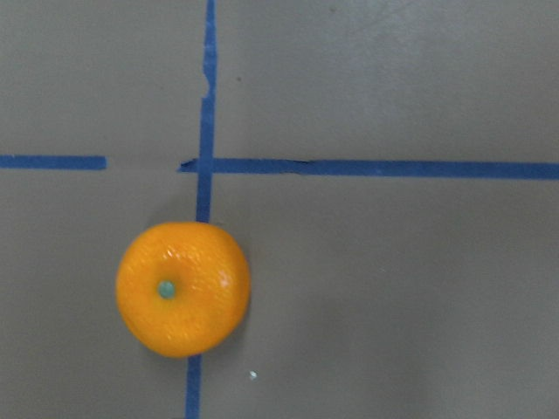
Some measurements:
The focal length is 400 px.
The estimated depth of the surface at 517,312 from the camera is 0.234 m.
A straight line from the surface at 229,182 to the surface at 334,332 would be 0.116 m long.
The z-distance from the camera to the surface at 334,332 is 0.250 m.
